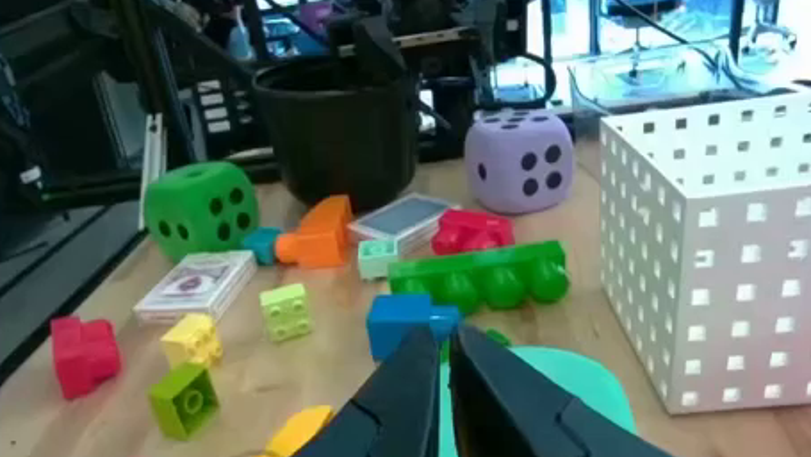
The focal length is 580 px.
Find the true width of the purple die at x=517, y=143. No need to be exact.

0.10 metres

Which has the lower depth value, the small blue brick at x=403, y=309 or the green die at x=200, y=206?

The small blue brick

